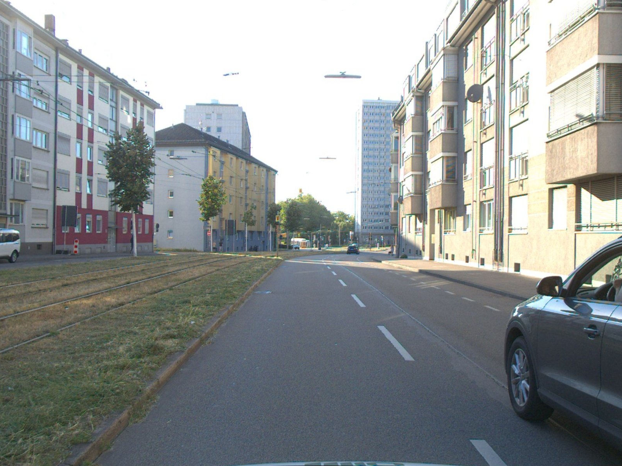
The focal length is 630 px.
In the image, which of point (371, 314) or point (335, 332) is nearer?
point (335, 332)

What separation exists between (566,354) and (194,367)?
433 cm

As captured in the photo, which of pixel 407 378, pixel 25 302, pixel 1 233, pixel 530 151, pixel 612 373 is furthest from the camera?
pixel 1 233

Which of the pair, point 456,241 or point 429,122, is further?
point 429,122

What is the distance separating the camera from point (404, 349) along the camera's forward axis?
8.66 meters

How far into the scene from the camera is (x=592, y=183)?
18.6m

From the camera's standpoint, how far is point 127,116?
63215 millimetres

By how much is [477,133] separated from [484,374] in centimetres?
2535

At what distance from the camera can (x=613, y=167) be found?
16.1 meters

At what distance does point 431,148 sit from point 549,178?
1910cm

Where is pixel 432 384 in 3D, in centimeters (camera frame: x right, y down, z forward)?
(129, 154, 667)

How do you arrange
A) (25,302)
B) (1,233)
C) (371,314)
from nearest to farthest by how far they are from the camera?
1. (371,314)
2. (25,302)
3. (1,233)

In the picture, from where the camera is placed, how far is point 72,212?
1951 inches

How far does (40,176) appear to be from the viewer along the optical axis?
153 feet

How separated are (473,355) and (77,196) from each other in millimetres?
49497

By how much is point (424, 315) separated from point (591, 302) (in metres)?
8.32

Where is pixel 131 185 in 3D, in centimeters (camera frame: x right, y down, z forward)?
(-1092, -280, 3838)

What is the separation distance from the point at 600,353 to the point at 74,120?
53116mm

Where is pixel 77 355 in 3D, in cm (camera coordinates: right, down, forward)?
(-286, 143, 773)

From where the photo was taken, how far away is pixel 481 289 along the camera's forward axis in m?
19.7

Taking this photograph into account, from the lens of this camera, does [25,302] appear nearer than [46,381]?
No

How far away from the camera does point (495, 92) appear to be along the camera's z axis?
28207 mm

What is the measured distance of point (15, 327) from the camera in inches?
405
